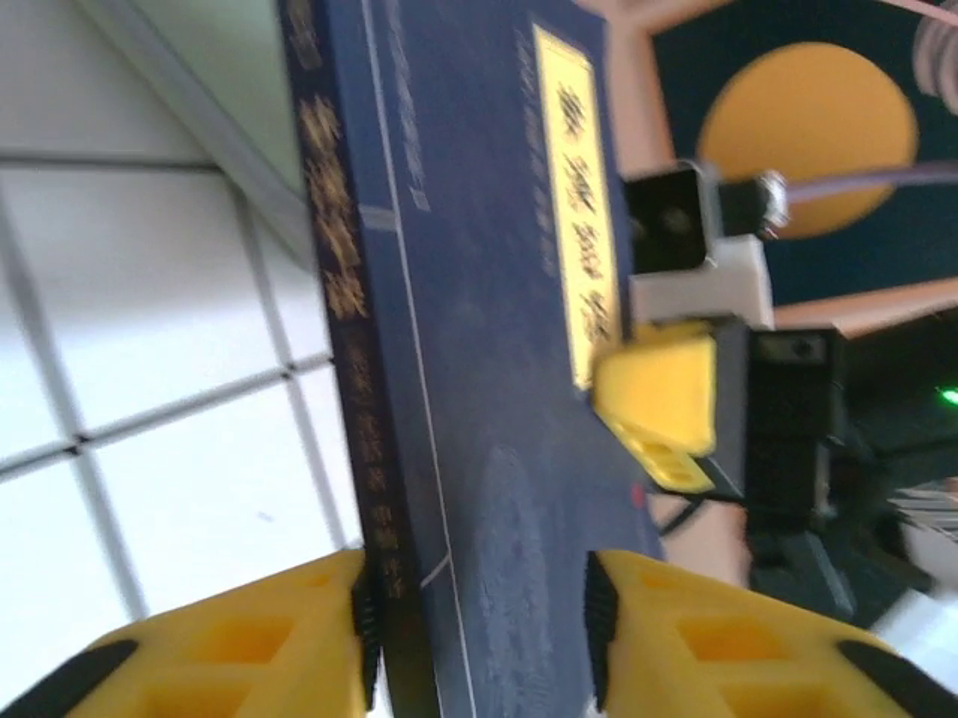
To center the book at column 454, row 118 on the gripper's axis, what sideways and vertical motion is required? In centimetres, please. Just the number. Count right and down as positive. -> -0.6, -6.4
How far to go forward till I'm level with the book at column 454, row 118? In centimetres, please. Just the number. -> 4.7
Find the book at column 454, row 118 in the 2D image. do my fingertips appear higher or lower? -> lower
